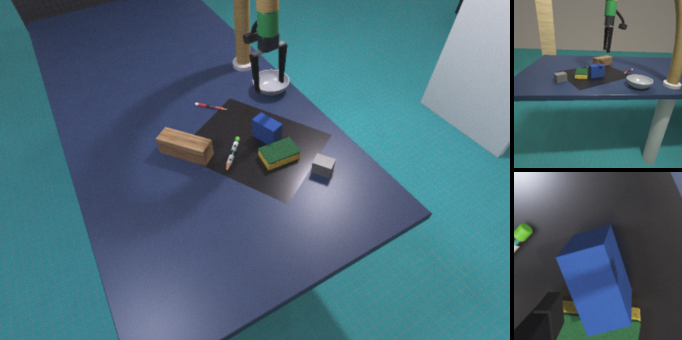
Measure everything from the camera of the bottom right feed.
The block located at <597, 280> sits 23.1 centimetres from the camera.
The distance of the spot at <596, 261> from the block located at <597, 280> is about 1.9 centimetres.
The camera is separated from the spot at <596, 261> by 22.4 centimetres.
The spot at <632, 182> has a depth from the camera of 26.2 centimetres.
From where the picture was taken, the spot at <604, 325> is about 24.8 centimetres away.
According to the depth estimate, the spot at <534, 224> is 29.5 centimetres from the camera.
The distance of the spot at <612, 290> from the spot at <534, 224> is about 12.6 centimetres.
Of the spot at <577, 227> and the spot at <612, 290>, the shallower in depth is the spot at <612, 290>.
